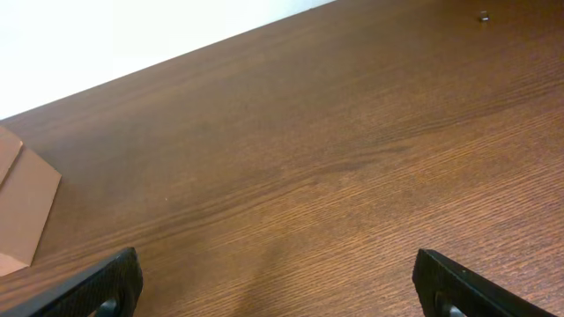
[request] Should the jaws be shifted right to match up with the tan cardboard container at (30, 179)?
[reply] no
[request] How far ahead of the fingertips, along the approach axis, is the tan cardboard container? Answer in cm.
[reply] 21.1
